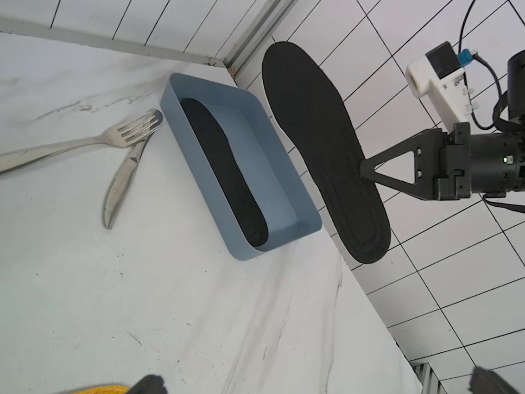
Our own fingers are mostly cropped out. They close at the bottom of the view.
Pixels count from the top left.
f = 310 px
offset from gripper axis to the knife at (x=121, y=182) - 20.7 centimeters left, 4.3 centimeters down
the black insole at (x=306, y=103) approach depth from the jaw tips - 24.6 centimeters
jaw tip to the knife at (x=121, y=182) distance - 33.1 centimeters
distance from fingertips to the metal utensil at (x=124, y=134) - 37.6 centimeters
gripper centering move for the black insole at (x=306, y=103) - 0.3 centimeters left, 3.7 centimeters up
